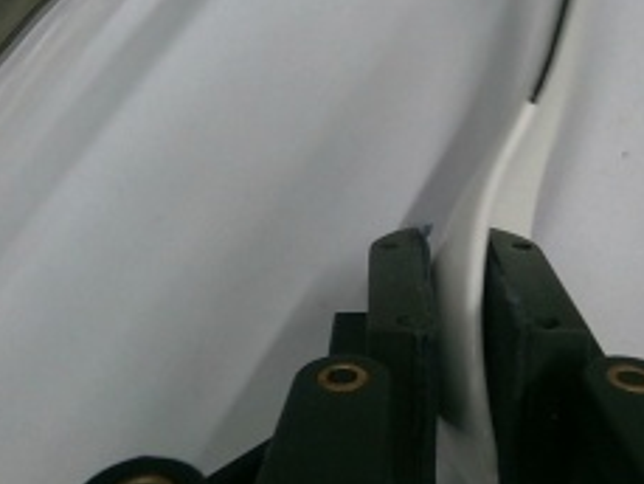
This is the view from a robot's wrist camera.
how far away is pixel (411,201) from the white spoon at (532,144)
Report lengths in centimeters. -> ~3 centimeters.
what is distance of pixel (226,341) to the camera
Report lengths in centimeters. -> ~13 centimeters.
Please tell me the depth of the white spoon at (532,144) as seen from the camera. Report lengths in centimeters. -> ~13 centimeters.
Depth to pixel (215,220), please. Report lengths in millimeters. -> ~134 millimeters.
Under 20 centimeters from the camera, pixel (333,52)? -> Yes.
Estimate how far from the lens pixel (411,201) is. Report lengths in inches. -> ~5 inches.
